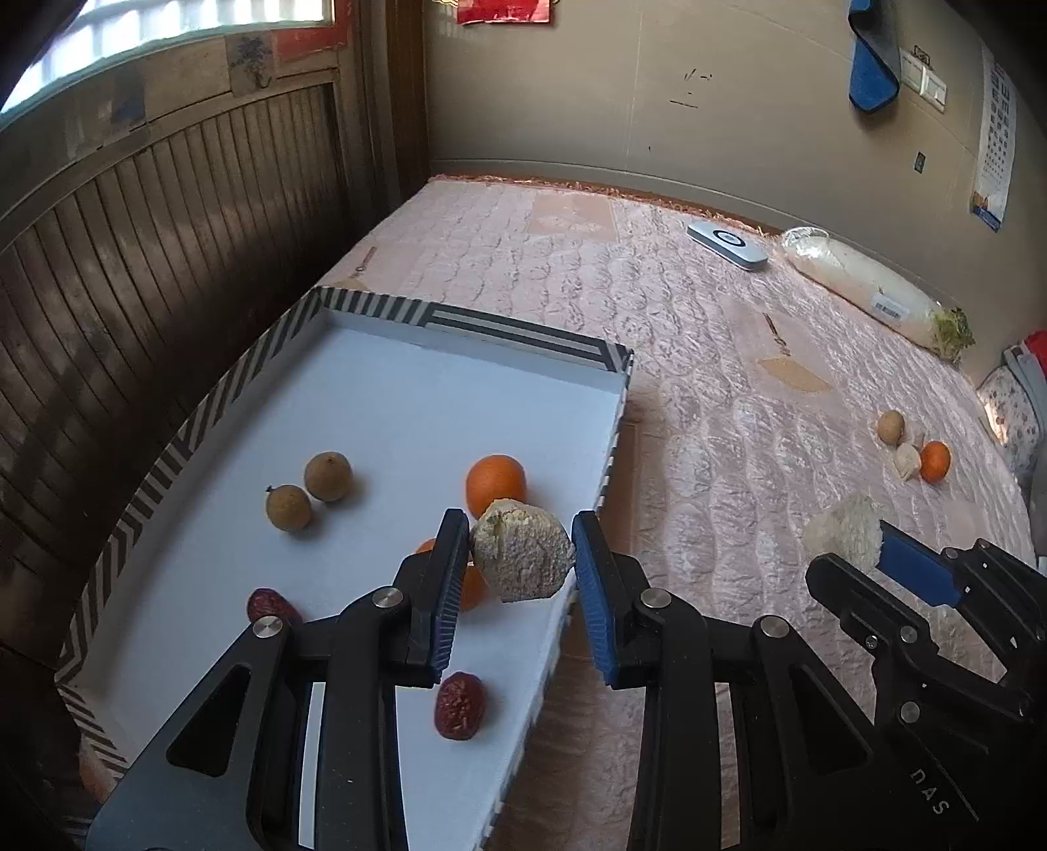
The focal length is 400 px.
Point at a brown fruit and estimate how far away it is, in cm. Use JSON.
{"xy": [459, 698], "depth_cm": 12.3}
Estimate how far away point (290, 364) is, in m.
0.244
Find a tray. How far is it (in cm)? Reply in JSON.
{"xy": [416, 388], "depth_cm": 23.7}
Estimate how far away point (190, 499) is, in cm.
17.6
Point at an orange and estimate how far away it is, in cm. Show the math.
Location: (496, 476)
Edge pixels: (466, 493), (523, 473)
Size in the image = √((523 − 466)² + (493 − 473)²) = 60 px
Real size ≈ 2.6 cm
Depth = focal length × real size ÷ size in the image = 400 × 2.6 ÷ 60 = 17.3 cm
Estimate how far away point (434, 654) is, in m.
0.068
